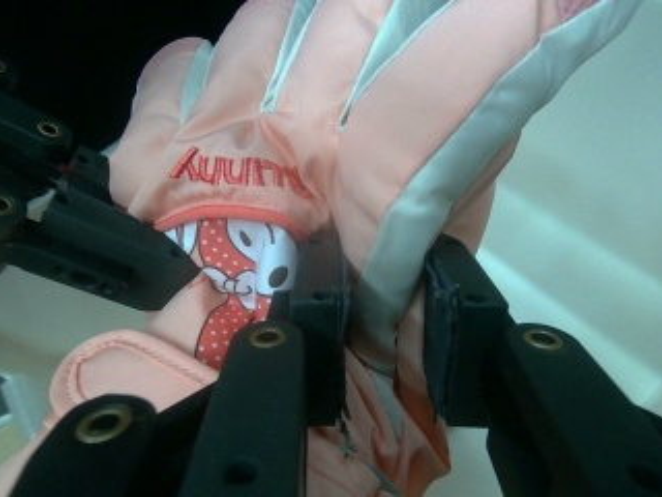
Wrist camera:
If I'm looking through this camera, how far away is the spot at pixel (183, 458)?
about 6.0 cm

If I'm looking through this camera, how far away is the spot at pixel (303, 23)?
about 11.5 cm

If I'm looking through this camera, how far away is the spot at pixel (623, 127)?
about 20.3 cm

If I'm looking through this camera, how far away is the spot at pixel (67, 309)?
about 20.1 cm

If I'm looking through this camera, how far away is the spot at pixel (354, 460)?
about 8.6 cm

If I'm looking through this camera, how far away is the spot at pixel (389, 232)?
about 8.7 cm

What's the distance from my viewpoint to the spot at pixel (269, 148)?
about 10.2 cm

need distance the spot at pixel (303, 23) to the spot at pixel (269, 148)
about 3.8 cm

